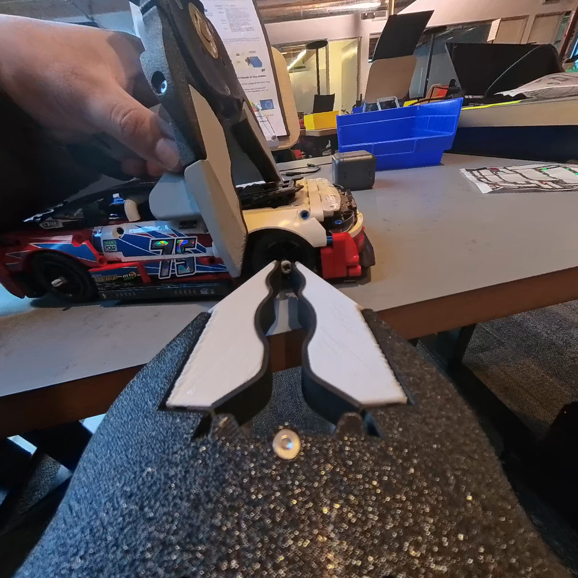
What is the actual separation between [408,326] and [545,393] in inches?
38.39

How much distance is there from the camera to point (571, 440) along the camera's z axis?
45.3 cm

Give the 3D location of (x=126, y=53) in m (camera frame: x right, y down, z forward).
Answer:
(-0.098, -0.142, 0.146)

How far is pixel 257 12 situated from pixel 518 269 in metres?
0.82

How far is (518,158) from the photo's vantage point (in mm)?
465

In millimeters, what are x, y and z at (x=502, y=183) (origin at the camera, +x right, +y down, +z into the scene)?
(271, -134, 308)

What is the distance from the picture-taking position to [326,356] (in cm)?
7.7

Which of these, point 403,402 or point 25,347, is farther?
point 25,347

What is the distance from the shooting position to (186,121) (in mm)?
120

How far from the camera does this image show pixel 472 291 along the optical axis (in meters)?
0.15

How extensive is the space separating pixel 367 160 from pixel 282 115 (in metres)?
0.35

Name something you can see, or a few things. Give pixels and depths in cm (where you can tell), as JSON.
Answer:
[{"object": "silver screw", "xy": [286, 444], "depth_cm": 5.3}, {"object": "small screw", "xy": [285, 266]}]

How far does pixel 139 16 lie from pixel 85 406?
614 millimetres

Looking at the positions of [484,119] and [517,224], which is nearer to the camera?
[517,224]

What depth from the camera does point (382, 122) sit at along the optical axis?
662 mm

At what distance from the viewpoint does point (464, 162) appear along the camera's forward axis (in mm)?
463

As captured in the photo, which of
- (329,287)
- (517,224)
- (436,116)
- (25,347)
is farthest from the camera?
(436,116)

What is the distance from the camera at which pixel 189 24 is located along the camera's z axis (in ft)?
0.44
